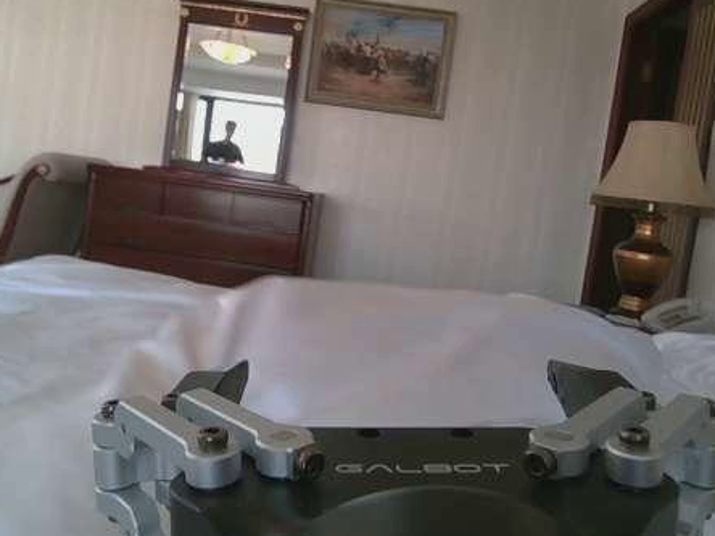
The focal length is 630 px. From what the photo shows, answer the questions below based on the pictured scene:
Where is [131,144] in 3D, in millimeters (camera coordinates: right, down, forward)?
(-1311, -722, 3628)

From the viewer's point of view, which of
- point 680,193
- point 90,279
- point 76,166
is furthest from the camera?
point 76,166

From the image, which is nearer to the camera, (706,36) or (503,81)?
(706,36)

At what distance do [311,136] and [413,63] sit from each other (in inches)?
27.81

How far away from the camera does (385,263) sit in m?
3.649

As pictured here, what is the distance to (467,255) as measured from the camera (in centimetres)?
361.9

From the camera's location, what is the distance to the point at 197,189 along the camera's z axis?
3.161 meters

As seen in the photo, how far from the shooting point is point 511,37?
11.346ft

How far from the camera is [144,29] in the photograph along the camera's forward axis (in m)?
3.544

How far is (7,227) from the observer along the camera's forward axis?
117.22 inches

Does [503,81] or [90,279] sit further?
[503,81]

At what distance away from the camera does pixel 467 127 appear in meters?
3.534

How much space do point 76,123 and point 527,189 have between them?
103.50 inches

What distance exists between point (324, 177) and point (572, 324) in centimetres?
302.0

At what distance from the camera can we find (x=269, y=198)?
315.3cm

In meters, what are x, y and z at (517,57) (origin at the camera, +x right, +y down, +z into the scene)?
(0.903, -1.193, 3.470)

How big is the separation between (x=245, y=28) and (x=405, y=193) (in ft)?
4.260

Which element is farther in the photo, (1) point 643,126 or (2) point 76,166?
(2) point 76,166

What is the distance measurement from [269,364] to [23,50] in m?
3.874

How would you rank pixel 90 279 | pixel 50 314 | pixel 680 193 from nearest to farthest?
pixel 50 314
pixel 90 279
pixel 680 193

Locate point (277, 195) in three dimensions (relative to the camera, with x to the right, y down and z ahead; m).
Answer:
(-0.399, -0.366, 3.150)

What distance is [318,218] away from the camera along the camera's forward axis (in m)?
3.620

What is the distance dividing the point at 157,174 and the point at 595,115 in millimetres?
2406
